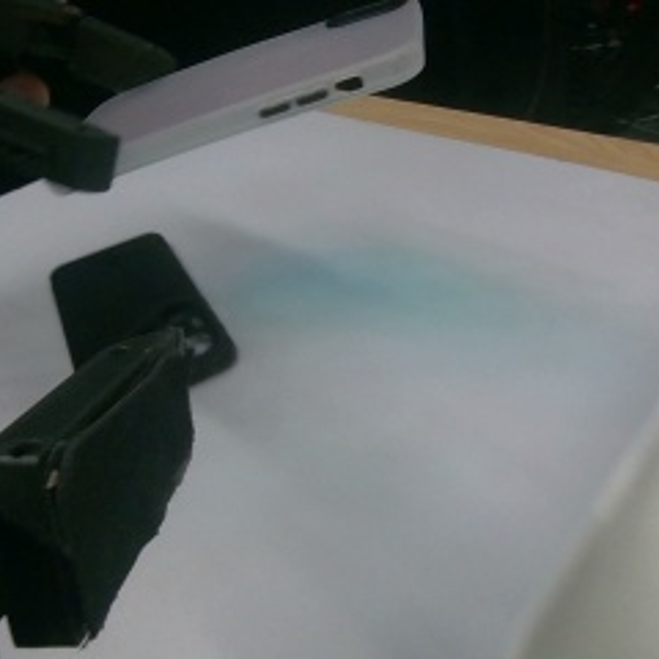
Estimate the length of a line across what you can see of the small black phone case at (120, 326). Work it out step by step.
Actual size ≈ 7.6 cm
Opposite edges: (69, 346), (203, 296)
Size in the image = √((203 − 69)² + (346 − 296)²) = 143 px
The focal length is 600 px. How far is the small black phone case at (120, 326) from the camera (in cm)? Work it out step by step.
Depth = focal length × actual size / size in the image = 600 × 7.6 / 143 = 31.9 cm
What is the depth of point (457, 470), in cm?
23.9
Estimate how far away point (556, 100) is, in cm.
155.7
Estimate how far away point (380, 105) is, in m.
0.622
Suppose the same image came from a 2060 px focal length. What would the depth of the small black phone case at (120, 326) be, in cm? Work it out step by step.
Depth = focal length × actual size / size in the image = 2060 × 7.6 / 143 = 109.5 cm
